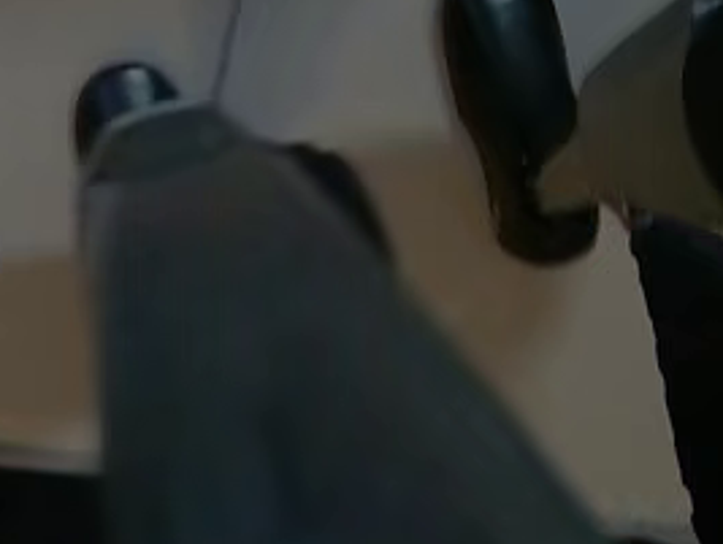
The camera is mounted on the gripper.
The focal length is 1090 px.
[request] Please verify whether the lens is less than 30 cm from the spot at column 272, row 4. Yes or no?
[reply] no
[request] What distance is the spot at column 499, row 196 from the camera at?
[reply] 61.6 cm
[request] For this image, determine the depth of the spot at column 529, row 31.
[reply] 59.4 cm
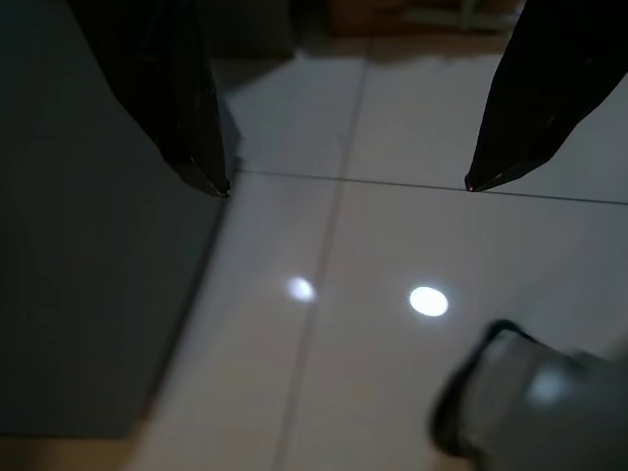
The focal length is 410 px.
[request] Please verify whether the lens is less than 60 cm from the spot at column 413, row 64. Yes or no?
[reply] no
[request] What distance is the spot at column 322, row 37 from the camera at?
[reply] 89.7 cm
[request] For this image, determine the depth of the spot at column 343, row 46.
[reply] 87.8 cm
